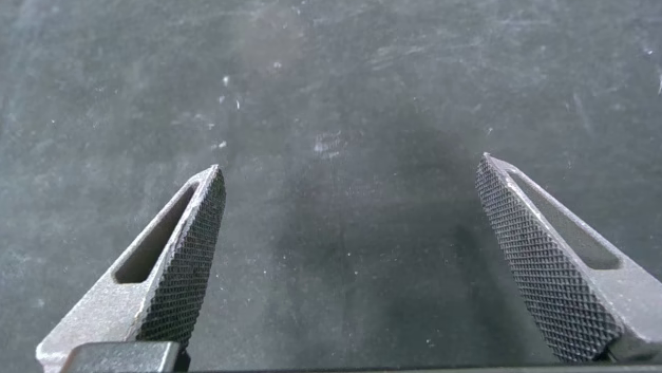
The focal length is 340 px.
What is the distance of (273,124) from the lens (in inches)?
9.41

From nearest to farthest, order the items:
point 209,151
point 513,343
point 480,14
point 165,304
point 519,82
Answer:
1. point 165,304
2. point 513,343
3. point 209,151
4. point 519,82
5. point 480,14

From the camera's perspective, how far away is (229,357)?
0.179 m

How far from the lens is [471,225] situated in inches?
8.23

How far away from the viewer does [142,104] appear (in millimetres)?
247

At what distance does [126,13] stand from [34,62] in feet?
0.270

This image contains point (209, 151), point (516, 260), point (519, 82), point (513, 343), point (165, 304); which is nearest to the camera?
point (165, 304)

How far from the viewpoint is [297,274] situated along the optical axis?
19.7 centimetres

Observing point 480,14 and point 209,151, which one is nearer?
point 209,151

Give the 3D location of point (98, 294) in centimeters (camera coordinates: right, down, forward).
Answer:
(-4.9, 2.3, 7.1)

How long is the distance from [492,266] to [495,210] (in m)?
0.104

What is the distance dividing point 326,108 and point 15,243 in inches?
8.59

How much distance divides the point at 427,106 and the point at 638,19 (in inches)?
7.50

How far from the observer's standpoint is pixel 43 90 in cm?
25.4

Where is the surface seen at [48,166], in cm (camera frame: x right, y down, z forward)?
(-19.5, -1.4, 22.8)

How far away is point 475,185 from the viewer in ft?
0.722

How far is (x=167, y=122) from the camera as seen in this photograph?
0.241 m

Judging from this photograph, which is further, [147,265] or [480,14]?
[480,14]

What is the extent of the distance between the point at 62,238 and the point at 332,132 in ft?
0.604

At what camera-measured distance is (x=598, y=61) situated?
257mm

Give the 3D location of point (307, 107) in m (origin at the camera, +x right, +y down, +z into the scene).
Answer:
(-0.017, -0.057, 0.245)

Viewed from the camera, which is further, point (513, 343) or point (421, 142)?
point (421, 142)

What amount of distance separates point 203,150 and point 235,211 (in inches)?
2.06
